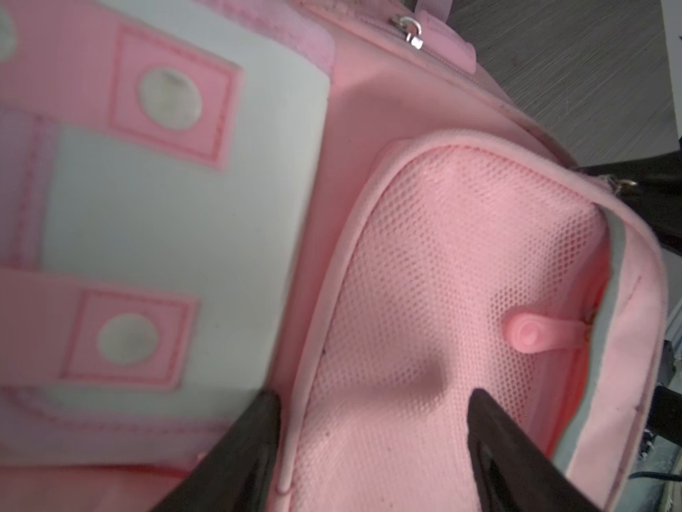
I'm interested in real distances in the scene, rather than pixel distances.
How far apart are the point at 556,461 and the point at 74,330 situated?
0.16 meters

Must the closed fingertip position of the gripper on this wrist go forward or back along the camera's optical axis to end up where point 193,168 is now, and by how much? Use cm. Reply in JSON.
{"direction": "back", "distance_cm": 1.8}

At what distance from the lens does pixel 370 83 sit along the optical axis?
8.9 cm

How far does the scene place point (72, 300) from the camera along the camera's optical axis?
78 mm

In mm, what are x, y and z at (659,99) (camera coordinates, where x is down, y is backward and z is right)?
(-202, -345, 441)

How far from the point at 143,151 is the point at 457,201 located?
8.7 cm

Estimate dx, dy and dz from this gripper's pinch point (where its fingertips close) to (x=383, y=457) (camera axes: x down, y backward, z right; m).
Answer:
(0.018, -0.005, 0.006)

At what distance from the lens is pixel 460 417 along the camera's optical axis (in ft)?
0.34

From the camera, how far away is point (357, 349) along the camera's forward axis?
94mm

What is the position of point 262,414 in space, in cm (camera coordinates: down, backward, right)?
(4.1, -8.4, -2.1)

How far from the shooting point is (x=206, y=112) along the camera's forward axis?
0.07 m

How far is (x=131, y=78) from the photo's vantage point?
0.07m

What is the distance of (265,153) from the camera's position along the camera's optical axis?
81 millimetres

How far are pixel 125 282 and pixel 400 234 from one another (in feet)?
0.25

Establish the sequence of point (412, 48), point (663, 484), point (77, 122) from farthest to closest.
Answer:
point (663, 484), point (412, 48), point (77, 122)

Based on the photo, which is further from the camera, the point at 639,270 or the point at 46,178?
the point at 639,270

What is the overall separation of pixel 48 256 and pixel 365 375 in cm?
8.7

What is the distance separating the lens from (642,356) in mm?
108

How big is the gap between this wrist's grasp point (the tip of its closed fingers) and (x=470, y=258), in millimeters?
59

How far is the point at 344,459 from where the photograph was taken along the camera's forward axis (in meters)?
0.10

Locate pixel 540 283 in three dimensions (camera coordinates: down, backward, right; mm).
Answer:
(10, -102, 76)

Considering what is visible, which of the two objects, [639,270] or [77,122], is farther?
[639,270]

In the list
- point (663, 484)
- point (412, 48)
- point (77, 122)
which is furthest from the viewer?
point (663, 484)

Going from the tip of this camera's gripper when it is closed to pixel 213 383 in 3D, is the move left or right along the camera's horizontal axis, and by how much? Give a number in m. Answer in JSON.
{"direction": "left", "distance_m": 0.047}

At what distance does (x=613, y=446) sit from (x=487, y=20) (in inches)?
11.46

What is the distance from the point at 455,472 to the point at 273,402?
7.6 cm
